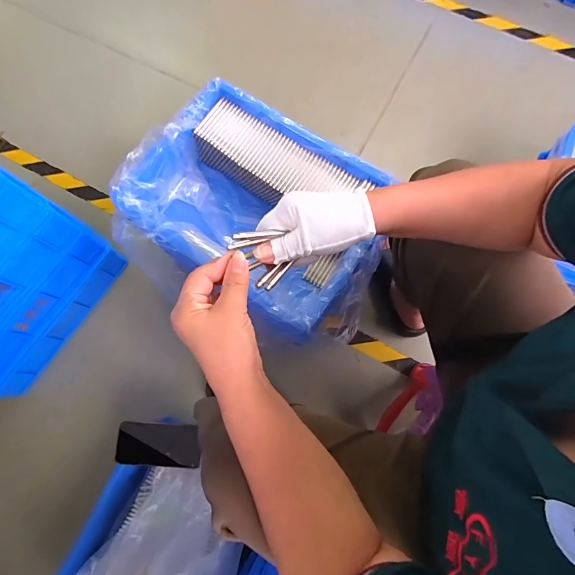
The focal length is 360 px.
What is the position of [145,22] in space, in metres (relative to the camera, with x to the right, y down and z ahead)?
(-0.501, -0.938, 1.263)

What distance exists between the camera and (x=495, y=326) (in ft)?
1.415

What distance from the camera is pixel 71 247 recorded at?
0.714 m

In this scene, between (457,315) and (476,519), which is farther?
(457,315)

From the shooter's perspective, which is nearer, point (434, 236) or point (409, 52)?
point (434, 236)

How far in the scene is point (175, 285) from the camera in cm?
66.3

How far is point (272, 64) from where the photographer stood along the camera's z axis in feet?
4.301

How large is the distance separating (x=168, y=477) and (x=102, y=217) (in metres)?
0.653

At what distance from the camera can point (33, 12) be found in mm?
1177

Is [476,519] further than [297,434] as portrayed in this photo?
No

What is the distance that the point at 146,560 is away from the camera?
1.973ft

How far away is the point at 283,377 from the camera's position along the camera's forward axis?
80.6 centimetres

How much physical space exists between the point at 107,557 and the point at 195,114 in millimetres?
802

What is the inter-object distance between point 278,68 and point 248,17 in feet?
0.591

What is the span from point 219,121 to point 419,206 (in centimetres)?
47.1

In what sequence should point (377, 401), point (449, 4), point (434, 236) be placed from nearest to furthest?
point (434, 236), point (377, 401), point (449, 4)

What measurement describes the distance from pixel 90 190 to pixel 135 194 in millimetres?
428

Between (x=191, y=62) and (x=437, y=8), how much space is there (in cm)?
85.9

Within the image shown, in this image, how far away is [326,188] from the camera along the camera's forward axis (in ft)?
2.086

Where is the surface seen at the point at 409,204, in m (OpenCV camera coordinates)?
(0.116, -0.079, 0.338)

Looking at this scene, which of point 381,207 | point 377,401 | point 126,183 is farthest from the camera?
point 377,401

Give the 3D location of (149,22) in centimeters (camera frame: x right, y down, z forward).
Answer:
(-49.1, -94.0, 126.5)

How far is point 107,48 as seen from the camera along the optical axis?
3.448 feet
